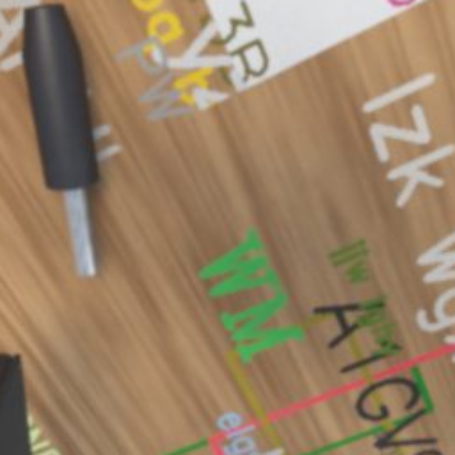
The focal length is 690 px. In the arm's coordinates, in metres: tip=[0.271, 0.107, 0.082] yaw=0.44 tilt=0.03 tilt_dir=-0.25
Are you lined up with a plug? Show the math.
Plug: at (63, 119)
Spot straight below the gripper: (268, 306)
Offset right in the picture ≈ -0.036 m
Offset up in the picture ≈ 0.040 m
Picture right, in the arm's axes = (cos(yaw), sin(yaw)) = (cos(0.44), sin(0.44)) = (0.905, 0.426)
Picture up, in the arm's axes = (-sin(yaw), cos(yaw)) = (-0.426, 0.905)
Move = offset right × picture right + offset up × picture up = -0.036 × (0.905, 0.426) + 0.040 × (-0.426, 0.905) = (-0.050, 0.021) m
Goal = tip + move = (0.271, 0.107) + (-0.050, 0.021) = (0.221, 0.128) m
Length of the move = √((-0.050)² + 0.021²) = 0.054 m
Lined up (within 0.02 m)? 0.054 ≥ 0.02, so no
